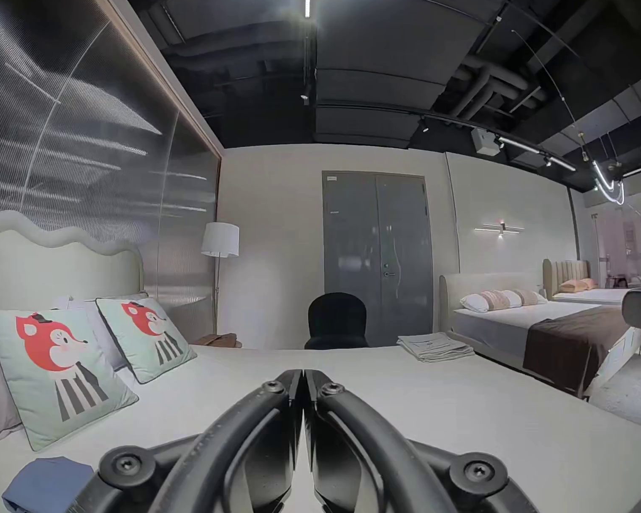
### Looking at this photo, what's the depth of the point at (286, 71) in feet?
8.7 ft.

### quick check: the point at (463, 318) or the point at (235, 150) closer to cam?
The point at (463, 318).

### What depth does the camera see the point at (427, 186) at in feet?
10.1 ft.

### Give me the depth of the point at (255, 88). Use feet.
9.6 ft.

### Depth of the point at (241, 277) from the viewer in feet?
9.1 ft.

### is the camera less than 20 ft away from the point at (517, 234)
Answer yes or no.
Yes.

